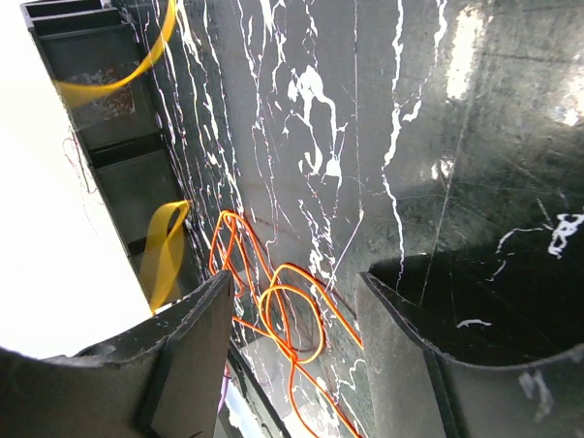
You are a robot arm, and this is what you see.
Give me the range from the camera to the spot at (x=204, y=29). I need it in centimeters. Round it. 20
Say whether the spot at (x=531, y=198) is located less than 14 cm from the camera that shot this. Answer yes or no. yes
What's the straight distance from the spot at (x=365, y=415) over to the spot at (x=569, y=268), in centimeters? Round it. 16
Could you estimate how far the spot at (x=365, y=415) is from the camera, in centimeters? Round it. 20
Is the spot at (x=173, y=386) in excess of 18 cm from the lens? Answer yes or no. no
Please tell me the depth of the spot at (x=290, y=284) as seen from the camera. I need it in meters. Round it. 0.23
